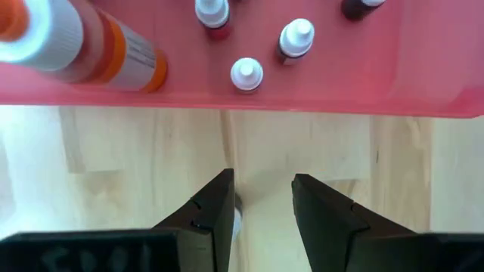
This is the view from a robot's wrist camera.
* **sideways and up-down TCP shift to the pink tray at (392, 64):** right 90 millimetres, up 46 millimetres
* **EE vertical move in image to aim at the bottle at (212, 11):** up
* **sideways move to the bottle at (212, 11):** left 26 millimetres
* **end effector tip to the white cap at (296, 37) distance:** 74 millimetres
* **fingertips to the pink tray along approach axis:** 76 millimetres
* **the bottle at (212, 11) depth along approach from the gripper tips:** 42 millimetres
